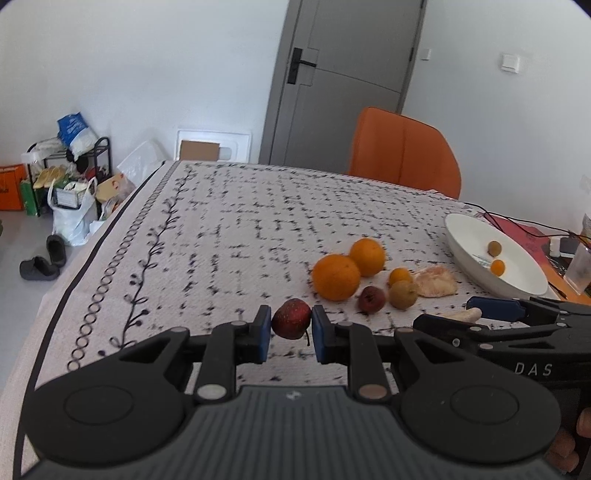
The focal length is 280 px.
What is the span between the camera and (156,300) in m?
0.196

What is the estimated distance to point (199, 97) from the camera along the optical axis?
139.5cm

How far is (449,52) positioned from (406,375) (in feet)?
5.761

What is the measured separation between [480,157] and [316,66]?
3.473 feet

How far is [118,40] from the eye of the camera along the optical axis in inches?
41.13

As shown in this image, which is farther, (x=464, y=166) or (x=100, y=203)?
(x=100, y=203)

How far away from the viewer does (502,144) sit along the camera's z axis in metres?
0.879

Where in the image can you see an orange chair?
[405, 151]

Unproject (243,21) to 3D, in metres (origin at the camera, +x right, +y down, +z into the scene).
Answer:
(-0.286, -1.290, 1.170)

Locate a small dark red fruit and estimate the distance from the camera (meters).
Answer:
(291, 320), 0.134 meters

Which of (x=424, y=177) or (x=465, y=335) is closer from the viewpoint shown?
(x=465, y=335)

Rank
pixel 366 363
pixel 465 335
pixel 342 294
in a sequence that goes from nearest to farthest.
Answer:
pixel 366 363 < pixel 465 335 < pixel 342 294

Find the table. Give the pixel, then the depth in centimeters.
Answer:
[229, 229], 29.9 centimeters

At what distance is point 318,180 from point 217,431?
1.559 feet

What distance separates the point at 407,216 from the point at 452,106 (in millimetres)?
1206

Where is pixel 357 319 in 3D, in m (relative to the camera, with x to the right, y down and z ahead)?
(0.055, 0.063, 0.225)

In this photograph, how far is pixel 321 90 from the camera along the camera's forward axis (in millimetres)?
1484

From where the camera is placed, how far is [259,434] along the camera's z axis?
0.046 m

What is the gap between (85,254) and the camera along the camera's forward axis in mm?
216

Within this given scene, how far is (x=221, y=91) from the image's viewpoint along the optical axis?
4.602 feet
